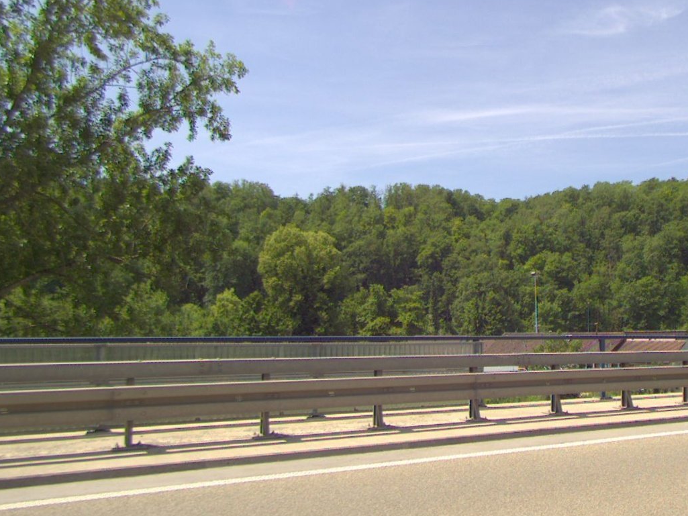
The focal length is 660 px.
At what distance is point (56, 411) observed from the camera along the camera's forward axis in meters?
6.28

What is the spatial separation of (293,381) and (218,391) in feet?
2.53

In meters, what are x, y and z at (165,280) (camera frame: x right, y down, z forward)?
(-5.55, 0.75, 22.29)

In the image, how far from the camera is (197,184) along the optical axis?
19.8 meters

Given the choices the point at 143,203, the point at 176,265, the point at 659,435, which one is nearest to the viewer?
the point at 659,435

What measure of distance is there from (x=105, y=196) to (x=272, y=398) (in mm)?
16768

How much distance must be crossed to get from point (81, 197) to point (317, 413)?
17.6 metres

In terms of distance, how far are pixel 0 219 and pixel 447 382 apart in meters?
19.4

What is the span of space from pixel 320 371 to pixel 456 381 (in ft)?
5.86

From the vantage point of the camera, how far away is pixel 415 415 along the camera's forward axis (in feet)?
25.8

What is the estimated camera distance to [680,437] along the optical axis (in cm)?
670

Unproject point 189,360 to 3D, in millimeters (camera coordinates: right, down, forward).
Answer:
(-1522, 1011, 6967)

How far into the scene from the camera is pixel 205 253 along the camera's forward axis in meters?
23.3

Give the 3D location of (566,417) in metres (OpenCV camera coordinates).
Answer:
(2.76, 1.91, 7.80)

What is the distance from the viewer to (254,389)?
7.04 metres

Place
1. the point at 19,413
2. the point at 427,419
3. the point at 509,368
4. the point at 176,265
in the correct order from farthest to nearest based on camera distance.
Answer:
the point at 176,265 → the point at 509,368 → the point at 427,419 → the point at 19,413

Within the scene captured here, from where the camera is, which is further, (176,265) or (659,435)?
(176,265)

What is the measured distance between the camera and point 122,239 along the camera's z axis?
19.9m

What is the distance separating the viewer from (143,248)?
20.5 m

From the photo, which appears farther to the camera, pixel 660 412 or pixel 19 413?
pixel 660 412

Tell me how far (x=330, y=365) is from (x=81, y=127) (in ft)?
55.9

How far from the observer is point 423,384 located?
301 inches

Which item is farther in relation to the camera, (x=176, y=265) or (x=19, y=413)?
(x=176, y=265)
